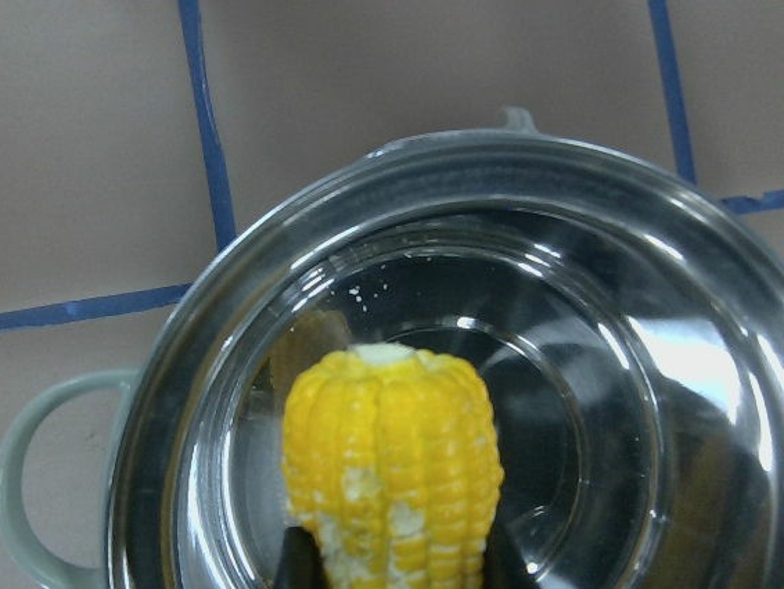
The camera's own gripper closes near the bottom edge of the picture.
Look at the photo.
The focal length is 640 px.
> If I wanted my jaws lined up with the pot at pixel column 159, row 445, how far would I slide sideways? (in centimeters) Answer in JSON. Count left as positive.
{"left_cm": 6.8}
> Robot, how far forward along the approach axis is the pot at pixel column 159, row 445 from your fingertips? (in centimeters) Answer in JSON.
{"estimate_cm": 3.4}
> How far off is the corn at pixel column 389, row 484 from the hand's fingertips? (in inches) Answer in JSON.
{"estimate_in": 1.2}
